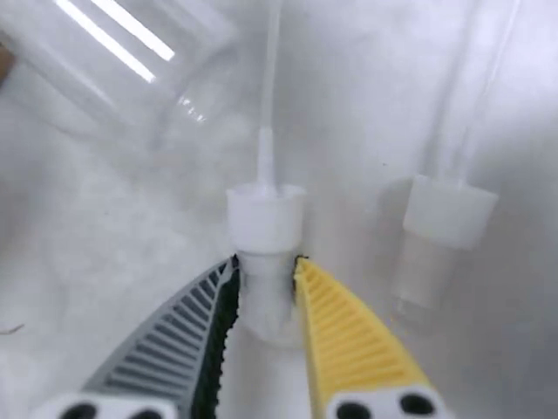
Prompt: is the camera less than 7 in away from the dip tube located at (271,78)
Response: Yep

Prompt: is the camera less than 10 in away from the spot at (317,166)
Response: Yep

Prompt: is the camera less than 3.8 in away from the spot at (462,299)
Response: Nope

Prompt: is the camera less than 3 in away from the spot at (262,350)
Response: Nope

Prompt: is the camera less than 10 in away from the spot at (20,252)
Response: Yep

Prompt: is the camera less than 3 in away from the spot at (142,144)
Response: Nope

